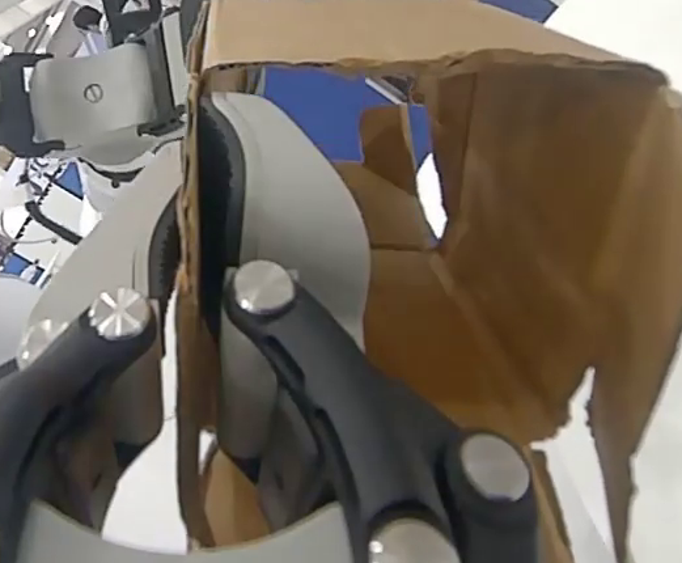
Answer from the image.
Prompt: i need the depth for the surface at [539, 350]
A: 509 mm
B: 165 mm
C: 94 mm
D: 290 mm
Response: B

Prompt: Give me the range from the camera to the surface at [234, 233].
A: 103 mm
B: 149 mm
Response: A

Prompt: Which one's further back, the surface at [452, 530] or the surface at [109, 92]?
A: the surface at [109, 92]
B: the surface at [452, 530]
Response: A

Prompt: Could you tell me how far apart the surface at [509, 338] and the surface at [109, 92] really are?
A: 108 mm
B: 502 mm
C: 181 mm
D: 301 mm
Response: C

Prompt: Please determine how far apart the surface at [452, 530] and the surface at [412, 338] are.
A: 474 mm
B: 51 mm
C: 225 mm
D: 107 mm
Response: D

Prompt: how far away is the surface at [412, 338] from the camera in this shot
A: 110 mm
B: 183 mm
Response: B

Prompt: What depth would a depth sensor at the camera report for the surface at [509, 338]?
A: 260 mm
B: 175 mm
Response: B

